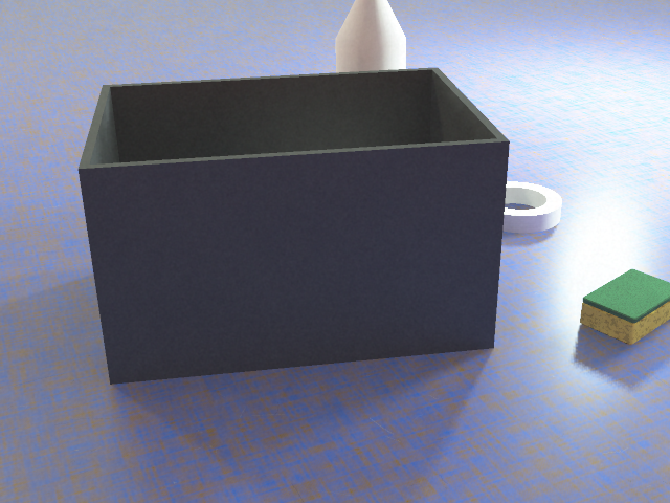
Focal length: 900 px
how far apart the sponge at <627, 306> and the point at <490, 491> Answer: 29.6 centimeters
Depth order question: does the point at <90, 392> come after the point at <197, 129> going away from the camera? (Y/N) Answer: N
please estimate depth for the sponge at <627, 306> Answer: 91.8 centimeters
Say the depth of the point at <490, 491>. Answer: 72.0 centimeters
